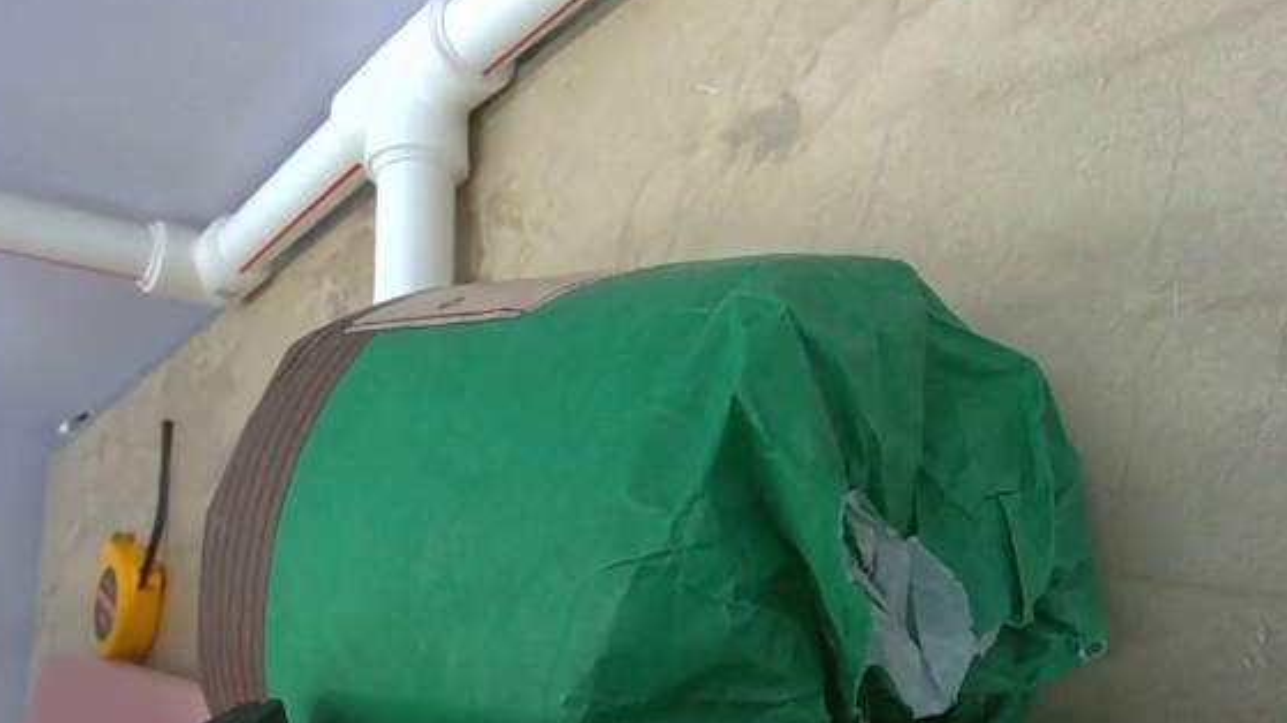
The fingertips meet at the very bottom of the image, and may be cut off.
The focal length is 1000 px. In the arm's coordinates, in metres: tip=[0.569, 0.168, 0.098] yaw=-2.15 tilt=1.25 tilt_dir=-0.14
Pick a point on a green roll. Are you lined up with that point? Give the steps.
Green roll: at (650, 516)
Where the gripper would land if lowered vertically: (540, 705)
Offset right in the image ≈ 0.050 m
Offset up in the image ≈ 0.015 m
Image right, in the arm's axes = (cos(yaw), sin(yaw)) = (cos(-2.15), sin(-2.15)) = (-0.547, -0.837)
Image up, in the arm's axes = (-sin(yaw), cos(yaw)) = (0.837, -0.547)
Move = offset right × image right + offset up × image up = 0.050 × (-0.547, -0.837) + 0.015 × (0.837, -0.547) = (-0.015, -0.050) m
Target = tip + move = (0.569, 0.168) + (-0.015, -0.050) = (0.554, 0.118) m
Distance to move = √((-0.015)² + (-0.050)²) = 0.052 m
Lined up (within 0.02 m)? 0.052 ≥ 0.02, so no
